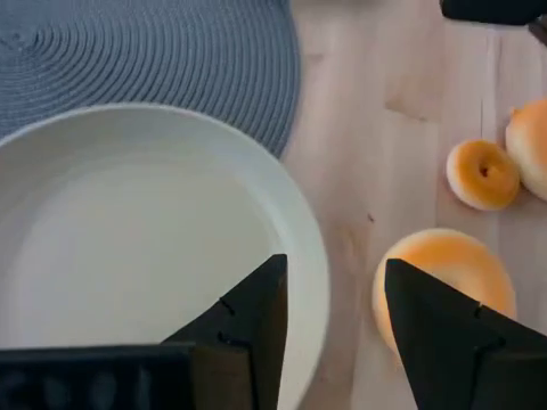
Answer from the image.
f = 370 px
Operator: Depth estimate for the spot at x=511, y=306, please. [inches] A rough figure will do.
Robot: 8 in.
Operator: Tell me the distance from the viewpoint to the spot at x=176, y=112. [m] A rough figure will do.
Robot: 0.22 m.
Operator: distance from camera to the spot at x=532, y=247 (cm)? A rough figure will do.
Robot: 24 cm.
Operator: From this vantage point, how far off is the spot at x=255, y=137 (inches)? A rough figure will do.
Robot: 10 in.
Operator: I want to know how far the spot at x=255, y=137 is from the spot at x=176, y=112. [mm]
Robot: 55 mm.
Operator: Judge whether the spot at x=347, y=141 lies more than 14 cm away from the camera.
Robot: Yes.
